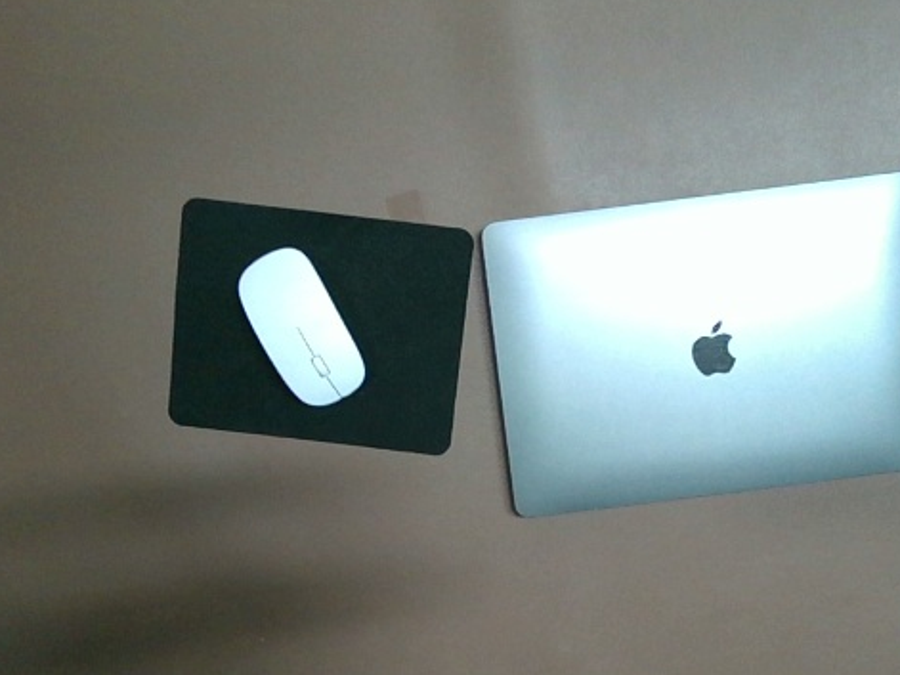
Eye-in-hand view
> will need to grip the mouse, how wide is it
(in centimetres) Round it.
I'd put it at 6 centimetres.
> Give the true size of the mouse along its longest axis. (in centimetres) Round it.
About 11 centimetres, I think.
